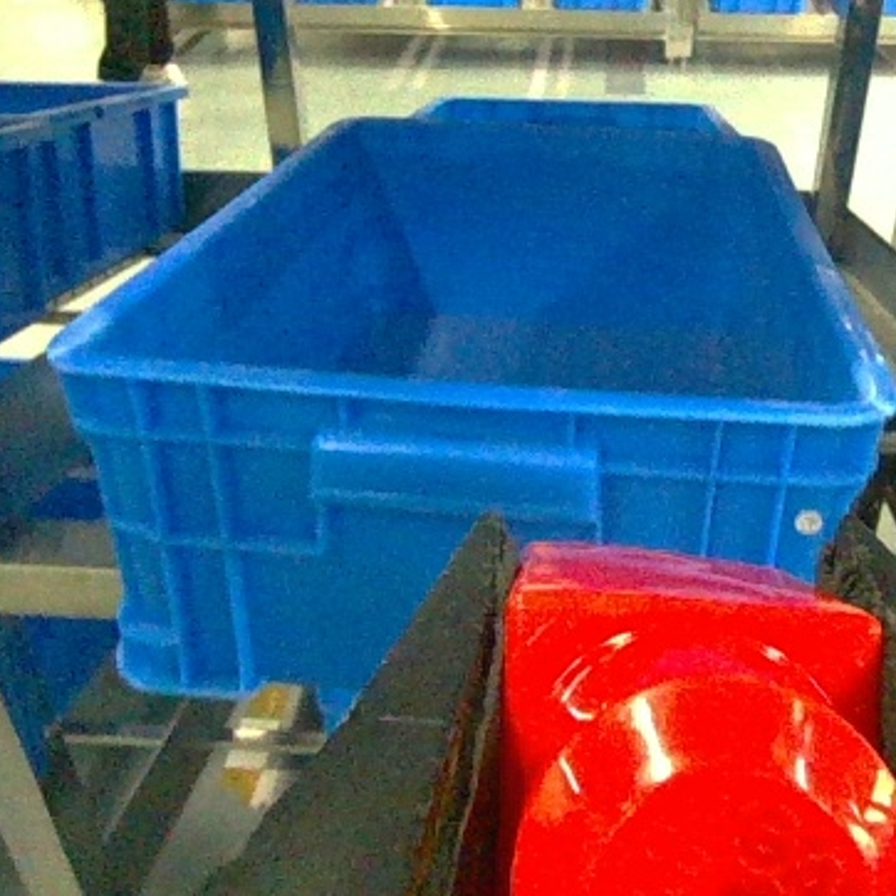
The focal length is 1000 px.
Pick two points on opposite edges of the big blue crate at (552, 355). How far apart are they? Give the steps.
True size: about 33.3 cm
Edges: (99, 471), (840, 282)
Size in pixels = sqrt((840 - 99)^2 + (471 - 282)^2) = 765 px
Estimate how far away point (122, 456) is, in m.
0.377
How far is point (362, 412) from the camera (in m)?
0.350
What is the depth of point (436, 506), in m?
0.355
